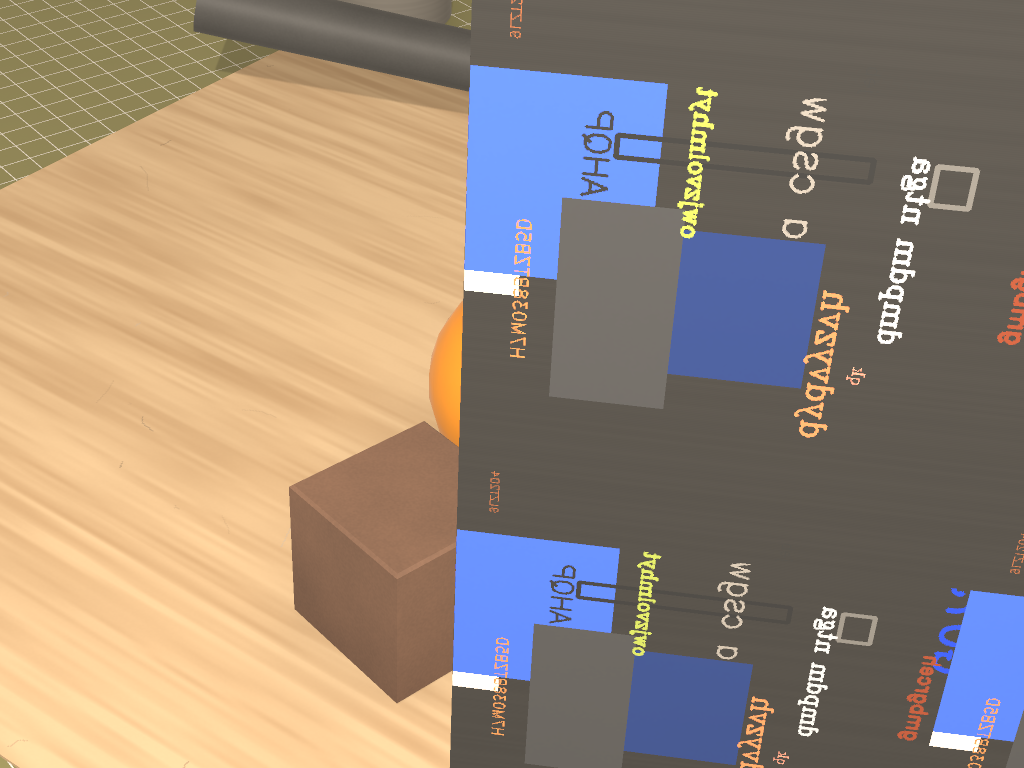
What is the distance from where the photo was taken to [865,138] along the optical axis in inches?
8.90

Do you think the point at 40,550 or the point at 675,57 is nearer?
the point at 675,57

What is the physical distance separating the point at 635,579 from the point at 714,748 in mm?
40

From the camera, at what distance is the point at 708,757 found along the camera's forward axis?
298 mm

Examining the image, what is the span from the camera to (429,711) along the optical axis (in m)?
0.431

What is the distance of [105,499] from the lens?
1.612ft

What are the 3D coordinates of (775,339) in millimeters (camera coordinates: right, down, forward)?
(38, -6, 246)

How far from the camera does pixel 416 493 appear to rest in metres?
0.431

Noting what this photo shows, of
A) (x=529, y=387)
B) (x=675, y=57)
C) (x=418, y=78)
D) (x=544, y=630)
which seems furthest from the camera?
(x=418, y=78)

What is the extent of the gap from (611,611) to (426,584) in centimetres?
14.0

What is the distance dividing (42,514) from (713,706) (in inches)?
10.08

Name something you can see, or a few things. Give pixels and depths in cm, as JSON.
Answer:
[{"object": "block", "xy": [382, 557], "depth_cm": 41.2}]

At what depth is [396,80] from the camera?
0.712 metres

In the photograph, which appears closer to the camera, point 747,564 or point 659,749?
point 747,564

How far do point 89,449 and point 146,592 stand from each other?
6.6 centimetres

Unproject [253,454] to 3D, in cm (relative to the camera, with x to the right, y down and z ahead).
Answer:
(-7.6, 2.1, 51.1)

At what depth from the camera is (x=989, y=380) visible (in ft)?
0.805

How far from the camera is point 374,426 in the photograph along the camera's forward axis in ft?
1.719
